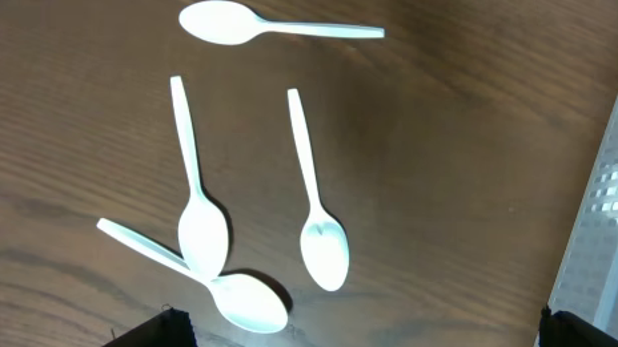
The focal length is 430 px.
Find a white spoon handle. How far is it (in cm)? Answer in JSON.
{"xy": [177, 89], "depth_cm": 35.7}
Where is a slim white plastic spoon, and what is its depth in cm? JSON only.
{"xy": [248, 302], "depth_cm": 33.7}
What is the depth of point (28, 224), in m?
0.335
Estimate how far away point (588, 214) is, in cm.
35.9
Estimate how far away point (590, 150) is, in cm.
38.6
